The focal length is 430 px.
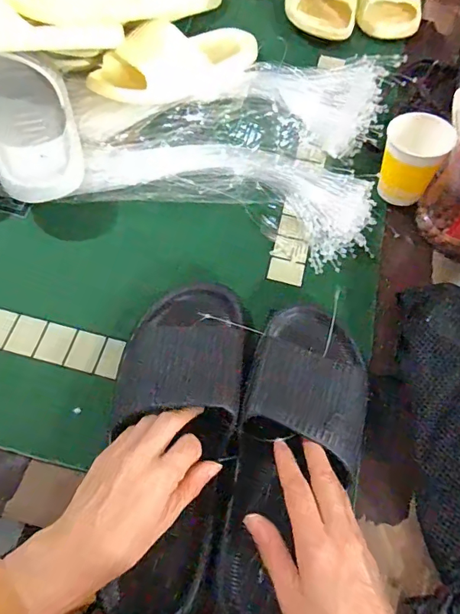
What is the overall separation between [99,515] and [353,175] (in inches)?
17.40

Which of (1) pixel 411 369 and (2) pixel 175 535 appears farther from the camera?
(1) pixel 411 369

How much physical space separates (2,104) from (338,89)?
0.421 metres

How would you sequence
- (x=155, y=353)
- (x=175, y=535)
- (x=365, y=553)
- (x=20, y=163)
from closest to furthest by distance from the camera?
(x=365, y=553) → (x=175, y=535) → (x=155, y=353) → (x=20, y=163)

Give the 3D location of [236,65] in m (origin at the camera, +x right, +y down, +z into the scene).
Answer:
(0.008, -0.323, 0.575)

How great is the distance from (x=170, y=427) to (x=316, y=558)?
0.450 feet

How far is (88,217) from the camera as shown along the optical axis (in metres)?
0.494

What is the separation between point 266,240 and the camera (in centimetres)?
49.5

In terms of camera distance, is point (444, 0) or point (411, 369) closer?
point (411, 369)

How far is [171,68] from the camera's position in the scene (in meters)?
0.527

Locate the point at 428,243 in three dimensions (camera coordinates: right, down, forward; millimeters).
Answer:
(235, -75, 506)

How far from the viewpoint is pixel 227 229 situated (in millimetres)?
493

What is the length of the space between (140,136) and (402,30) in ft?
1.499

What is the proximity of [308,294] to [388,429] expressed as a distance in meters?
0.157

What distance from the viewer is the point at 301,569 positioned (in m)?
0.279

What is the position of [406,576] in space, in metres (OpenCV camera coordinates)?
(0.151, 0.231, 0.368)

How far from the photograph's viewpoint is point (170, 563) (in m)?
0.337

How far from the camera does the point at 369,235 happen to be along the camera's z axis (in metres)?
0.503

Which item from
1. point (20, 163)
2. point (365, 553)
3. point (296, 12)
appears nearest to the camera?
point (365, 553)

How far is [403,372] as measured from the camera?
0.428 m

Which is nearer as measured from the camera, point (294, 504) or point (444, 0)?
point (294, 504)

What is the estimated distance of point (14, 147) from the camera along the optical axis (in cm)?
46.1

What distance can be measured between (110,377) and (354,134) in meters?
0.416
